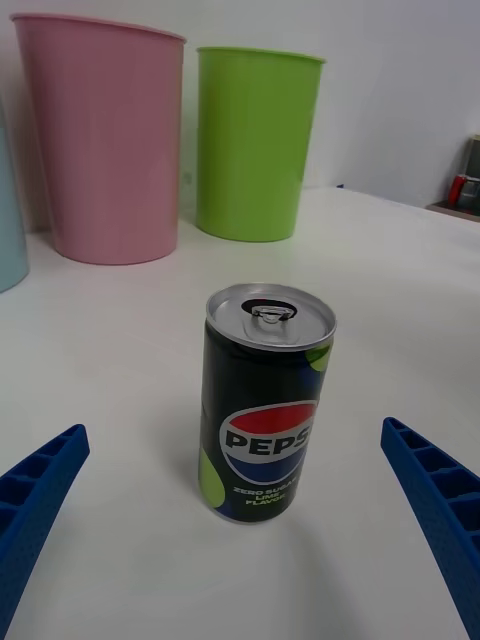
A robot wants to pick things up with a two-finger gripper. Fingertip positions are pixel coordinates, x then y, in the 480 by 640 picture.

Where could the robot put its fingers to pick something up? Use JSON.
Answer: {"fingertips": [[180, 356], [347, 379]]}

